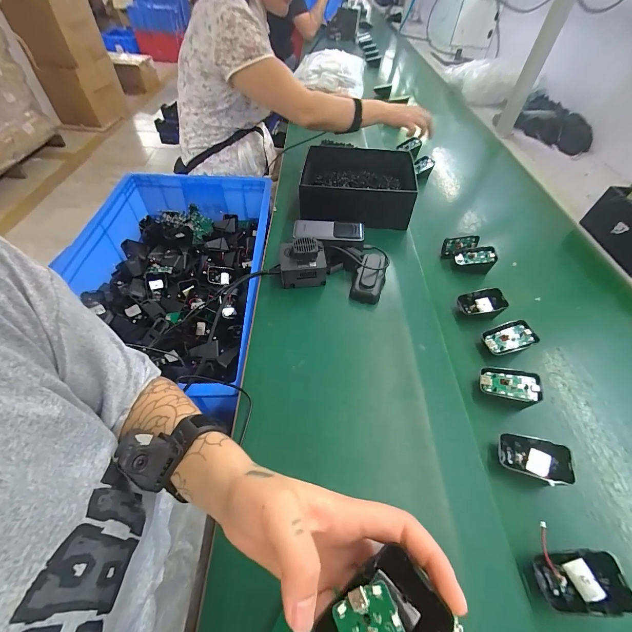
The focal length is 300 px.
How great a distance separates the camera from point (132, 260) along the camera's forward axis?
2.248 feet

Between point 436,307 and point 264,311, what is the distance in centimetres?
29.7

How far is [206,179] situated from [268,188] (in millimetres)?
176

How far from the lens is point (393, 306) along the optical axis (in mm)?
506

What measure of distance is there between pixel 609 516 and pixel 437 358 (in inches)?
9.52

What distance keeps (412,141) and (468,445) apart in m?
0.85

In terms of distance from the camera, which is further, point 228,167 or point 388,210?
point 228,167

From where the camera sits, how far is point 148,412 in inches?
11.70

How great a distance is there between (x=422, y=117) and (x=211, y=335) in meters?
0.80

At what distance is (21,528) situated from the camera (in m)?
0.16

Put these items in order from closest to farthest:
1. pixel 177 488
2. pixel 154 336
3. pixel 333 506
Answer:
pixel 333 506
pixel 177 488
pixel 154 336

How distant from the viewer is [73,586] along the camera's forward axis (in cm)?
18.2

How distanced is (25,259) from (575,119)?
1.50m

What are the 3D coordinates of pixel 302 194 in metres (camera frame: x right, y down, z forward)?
(-0.028, -0.248, 0.601)

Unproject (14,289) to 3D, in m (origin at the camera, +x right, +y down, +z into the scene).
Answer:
(-0.188, -0.016, 0.184)

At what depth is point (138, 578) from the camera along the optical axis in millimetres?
273

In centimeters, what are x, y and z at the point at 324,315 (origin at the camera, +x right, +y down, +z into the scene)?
(1.4, -0.1, 48.7)

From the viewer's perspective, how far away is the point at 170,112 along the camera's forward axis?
1278 millimetres

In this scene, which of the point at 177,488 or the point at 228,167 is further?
the point at 228,167

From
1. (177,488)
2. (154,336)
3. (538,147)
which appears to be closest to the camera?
(177,488)

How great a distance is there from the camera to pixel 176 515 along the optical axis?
35.0cm

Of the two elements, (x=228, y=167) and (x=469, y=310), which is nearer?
(x=469, y=310)

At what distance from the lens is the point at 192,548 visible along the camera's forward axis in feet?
1.11
